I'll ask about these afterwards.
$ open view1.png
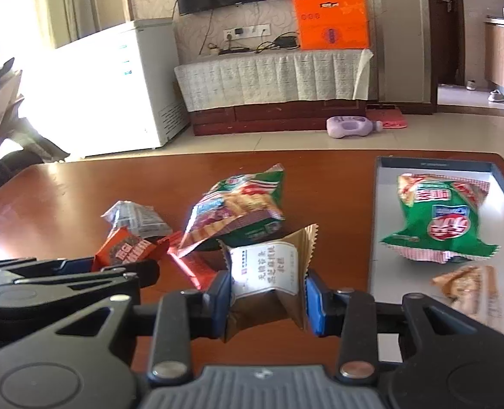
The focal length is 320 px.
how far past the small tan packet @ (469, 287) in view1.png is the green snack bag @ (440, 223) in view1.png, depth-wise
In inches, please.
2.0 inches
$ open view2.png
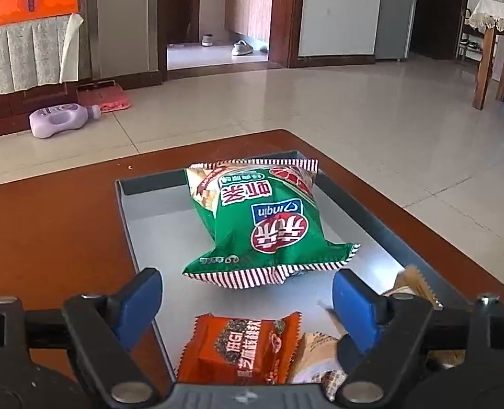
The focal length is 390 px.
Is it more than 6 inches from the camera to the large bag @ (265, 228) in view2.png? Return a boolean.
true
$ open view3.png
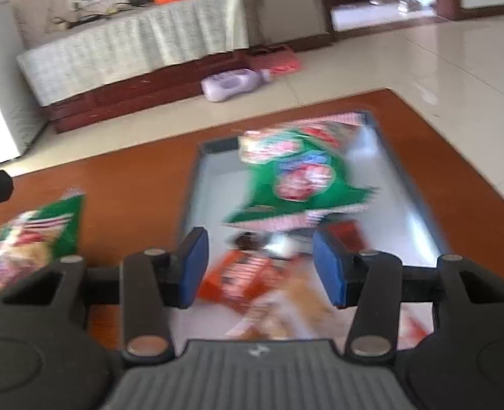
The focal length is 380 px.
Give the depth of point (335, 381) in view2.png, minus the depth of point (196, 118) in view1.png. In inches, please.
-78.7 inches
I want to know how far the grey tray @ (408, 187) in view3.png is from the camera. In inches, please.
10.2 inches
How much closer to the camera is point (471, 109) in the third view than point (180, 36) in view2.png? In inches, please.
85.3 inches
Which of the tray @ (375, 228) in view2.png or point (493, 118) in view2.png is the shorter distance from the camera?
the tray @ (375, 228) in view2.png
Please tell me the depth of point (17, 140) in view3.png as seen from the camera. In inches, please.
70.0 inches
